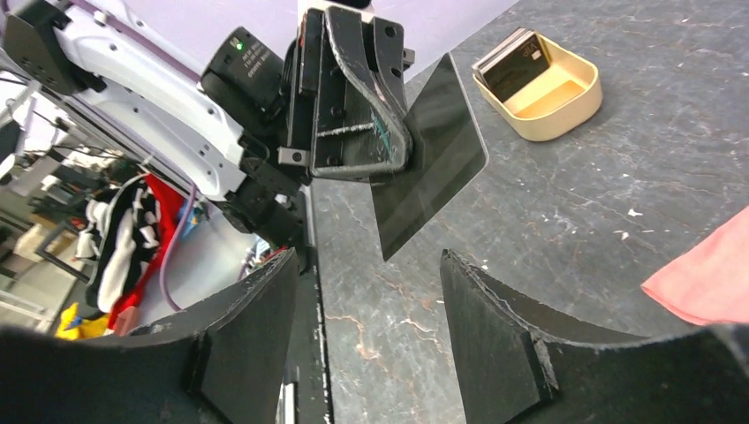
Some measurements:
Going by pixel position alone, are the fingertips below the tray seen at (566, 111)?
yes
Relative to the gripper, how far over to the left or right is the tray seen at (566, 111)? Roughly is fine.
right: 216 mm
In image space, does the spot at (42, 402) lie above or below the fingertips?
below
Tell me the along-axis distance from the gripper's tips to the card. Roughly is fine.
about 28 mm
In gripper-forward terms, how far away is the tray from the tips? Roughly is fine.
about 271 mm
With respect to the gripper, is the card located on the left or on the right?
right
